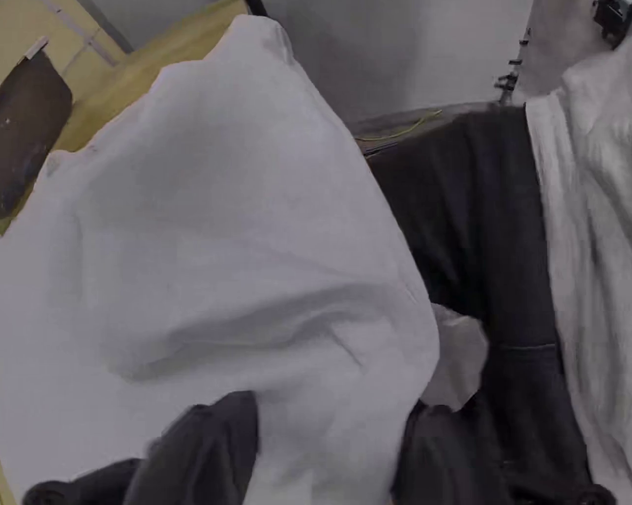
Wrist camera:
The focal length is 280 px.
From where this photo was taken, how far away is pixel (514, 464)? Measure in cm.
12.3 centimeters, roughly.
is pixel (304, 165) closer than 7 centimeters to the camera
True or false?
false
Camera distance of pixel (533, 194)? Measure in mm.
Maybe 157 millimeters.
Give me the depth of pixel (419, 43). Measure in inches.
It's 26.8 inches away.
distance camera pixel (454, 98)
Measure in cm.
Looks like 90.5 centimeters.
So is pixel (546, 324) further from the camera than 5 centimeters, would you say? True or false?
true
